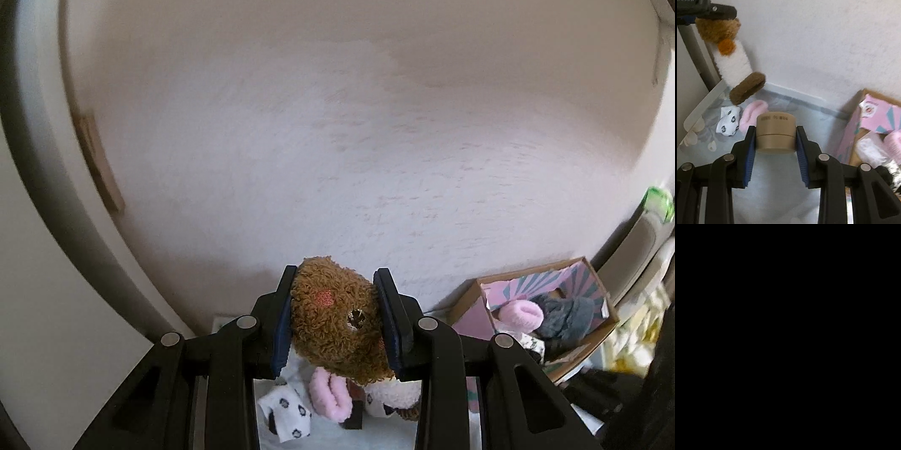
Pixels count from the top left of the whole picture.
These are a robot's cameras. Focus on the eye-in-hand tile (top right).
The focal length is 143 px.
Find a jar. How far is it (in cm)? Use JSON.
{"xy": [776, 132], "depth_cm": 10.1}
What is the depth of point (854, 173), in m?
0.061
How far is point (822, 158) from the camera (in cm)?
7.0
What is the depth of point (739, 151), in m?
0.083
